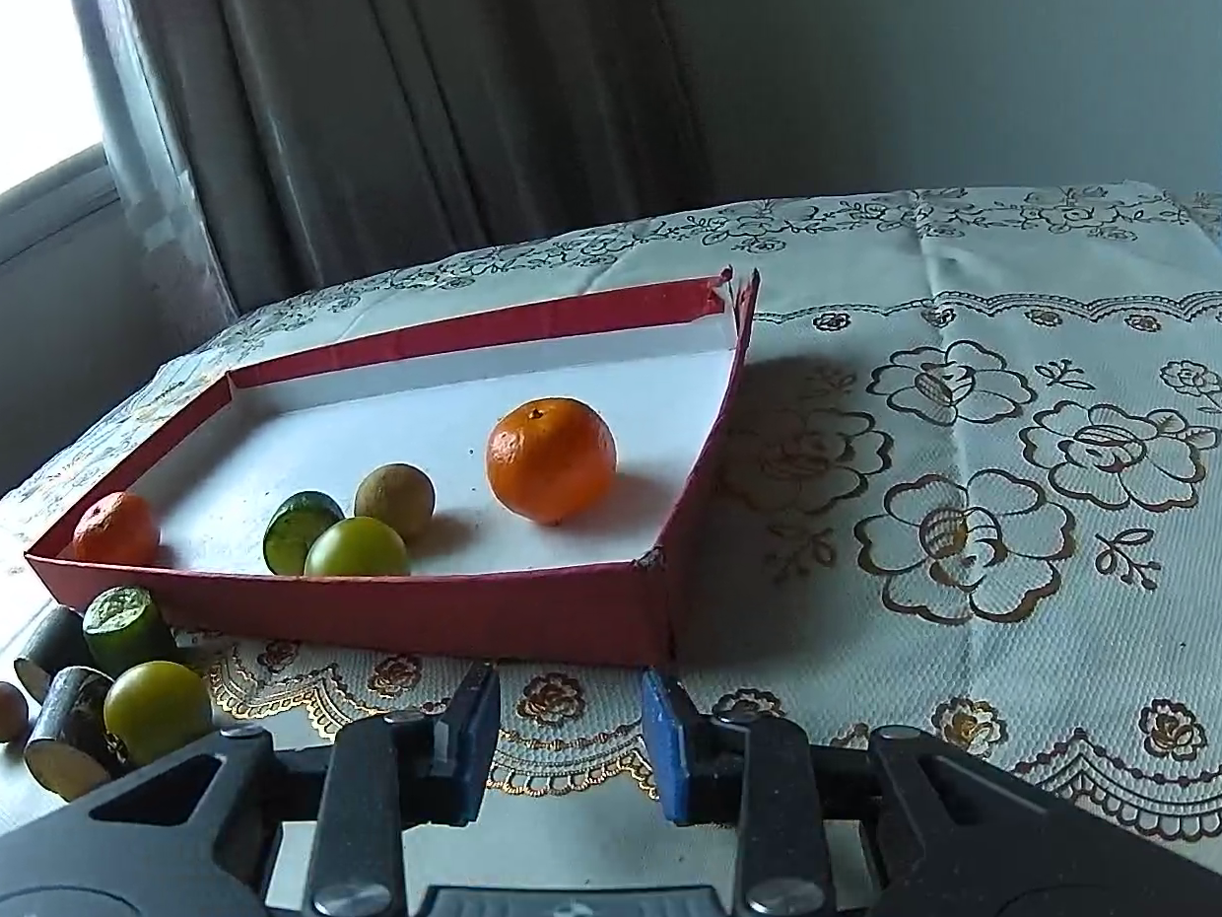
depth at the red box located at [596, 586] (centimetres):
17.3
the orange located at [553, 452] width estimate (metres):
0.043
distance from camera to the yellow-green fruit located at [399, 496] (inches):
10.1
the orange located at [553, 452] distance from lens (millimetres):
235
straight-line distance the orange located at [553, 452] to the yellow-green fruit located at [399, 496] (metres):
0.060
